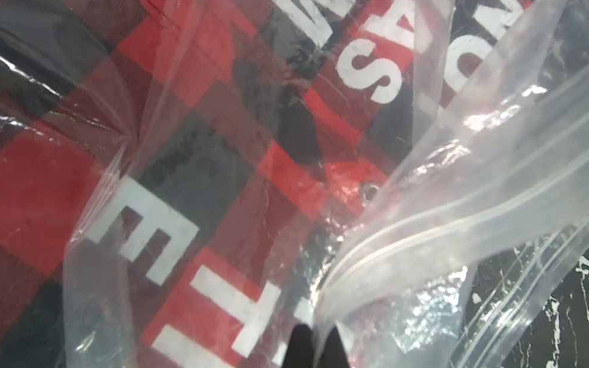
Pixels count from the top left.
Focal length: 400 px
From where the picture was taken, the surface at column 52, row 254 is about 17.8 centimetres away.
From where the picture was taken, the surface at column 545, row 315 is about 29.0 centimetres away.
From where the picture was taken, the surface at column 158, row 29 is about 19.2 centimetres away.
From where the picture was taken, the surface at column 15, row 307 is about 17.4 centimetres away.
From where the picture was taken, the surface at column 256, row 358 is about 20.9 centimetres away.
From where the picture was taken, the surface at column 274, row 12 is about 21.1 centimetres away.
